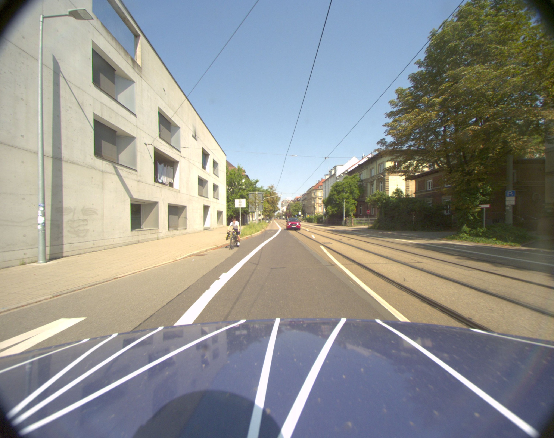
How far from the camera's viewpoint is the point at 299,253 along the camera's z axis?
8.84m

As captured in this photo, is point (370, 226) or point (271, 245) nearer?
point (271, 245)

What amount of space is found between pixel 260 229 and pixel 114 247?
1511cm

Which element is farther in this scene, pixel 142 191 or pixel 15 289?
pixel 142 191

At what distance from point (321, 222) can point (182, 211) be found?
43.1m

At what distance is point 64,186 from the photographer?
7.67 m

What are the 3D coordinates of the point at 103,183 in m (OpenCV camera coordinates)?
(-8.46, -1.83, 9.42)

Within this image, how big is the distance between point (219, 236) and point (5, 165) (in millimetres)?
12064

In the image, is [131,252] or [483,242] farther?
[483,242]

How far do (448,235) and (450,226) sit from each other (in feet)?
18.0

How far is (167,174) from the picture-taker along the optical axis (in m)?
15.8

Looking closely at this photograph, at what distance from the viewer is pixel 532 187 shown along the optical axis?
67.6 feet

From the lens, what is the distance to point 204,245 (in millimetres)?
12023

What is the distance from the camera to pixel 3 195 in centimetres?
593

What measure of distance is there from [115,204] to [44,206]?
3.14 metres

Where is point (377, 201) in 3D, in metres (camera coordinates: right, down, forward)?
(13.33, -2.54, 25.98)

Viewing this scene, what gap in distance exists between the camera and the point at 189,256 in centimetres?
909

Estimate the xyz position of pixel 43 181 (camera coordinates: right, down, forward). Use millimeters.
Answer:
(-8350, -1410, 6913)

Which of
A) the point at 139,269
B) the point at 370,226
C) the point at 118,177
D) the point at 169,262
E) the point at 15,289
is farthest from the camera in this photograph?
the point at 370,226

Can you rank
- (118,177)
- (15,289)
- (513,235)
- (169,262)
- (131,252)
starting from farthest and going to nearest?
(513,235) > (118,177) > (131,252) > (169,262) > (15,289)

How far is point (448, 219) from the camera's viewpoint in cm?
2049

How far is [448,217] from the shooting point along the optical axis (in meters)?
20.8

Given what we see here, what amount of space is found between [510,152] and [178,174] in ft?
76.1
